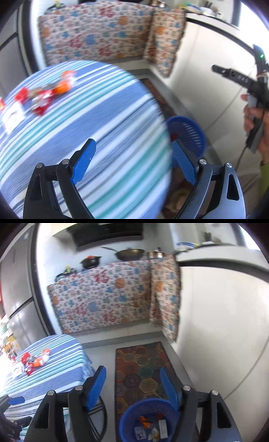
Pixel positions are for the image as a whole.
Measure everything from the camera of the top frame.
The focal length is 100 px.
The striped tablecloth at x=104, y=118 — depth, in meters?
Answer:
The striped tablecloth at x=104, y=118 sits about 0.206 meters away.
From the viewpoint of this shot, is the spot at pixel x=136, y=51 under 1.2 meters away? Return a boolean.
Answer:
True
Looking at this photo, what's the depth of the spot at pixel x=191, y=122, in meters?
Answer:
It's 0.451 meters away.
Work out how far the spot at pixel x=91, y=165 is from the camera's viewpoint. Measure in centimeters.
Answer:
Roughly 14.5 centimeters.
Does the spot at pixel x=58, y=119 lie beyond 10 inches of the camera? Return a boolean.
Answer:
False
